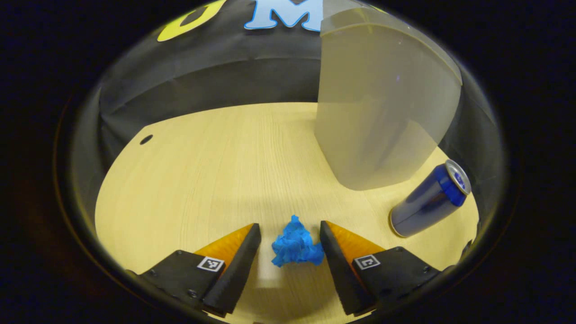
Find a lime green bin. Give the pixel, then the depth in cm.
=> The camera can't see the lime green bin from here.
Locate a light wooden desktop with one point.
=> (216,171)
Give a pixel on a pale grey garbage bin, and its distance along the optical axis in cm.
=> (382,112), 11 cm
